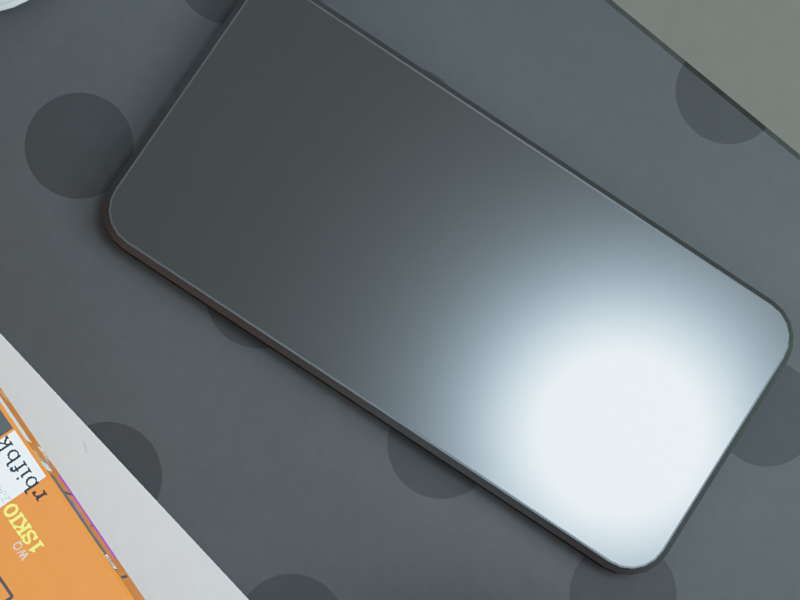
Prompt: I want to know how far the phone located at (450, 278) is from the camera.
Response: 49.1 centimetres.

Prompt: What distance separates the phone located at (450, 278) from the spot at pixel (319, 77)?
Response: 5.9 centimetres.

Prompt: Taking depth into account, what's the distance between the spot at pixel (446, 446) and the spot at pixel (331, 64)?
Response: 9.7 centimetres.

Prompt: Give the depth of the spot at pixel (446, 446) relative to the camera.
Response: 48.6 centimetres.

Prompt: How far back from the lens is the spot at pixel (384, 389)?
Response: 48.6 centimetres.

Prompt: How far back from the lens is the spot at pixel (319, 77)?
Response: 49.4 centimetres.

